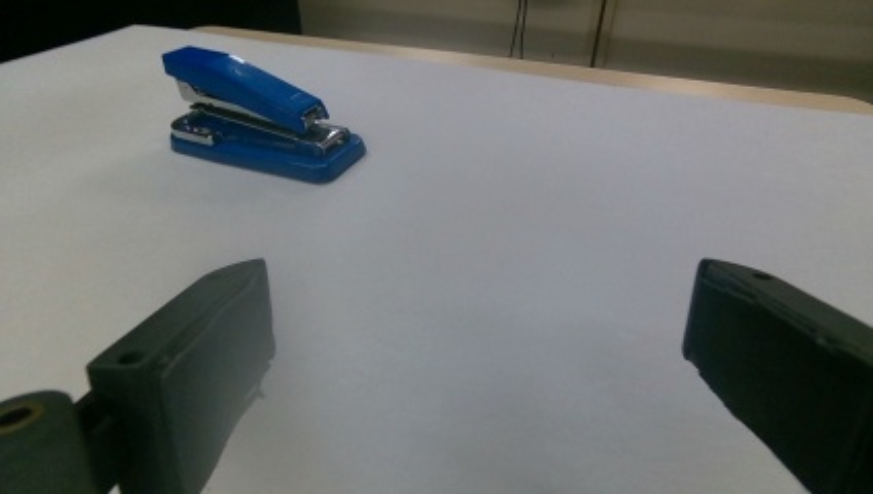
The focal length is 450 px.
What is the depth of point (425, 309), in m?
0.19
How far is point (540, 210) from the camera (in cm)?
23.6
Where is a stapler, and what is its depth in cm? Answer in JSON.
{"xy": [252, 126], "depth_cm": 27.6}
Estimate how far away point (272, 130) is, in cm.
27.1
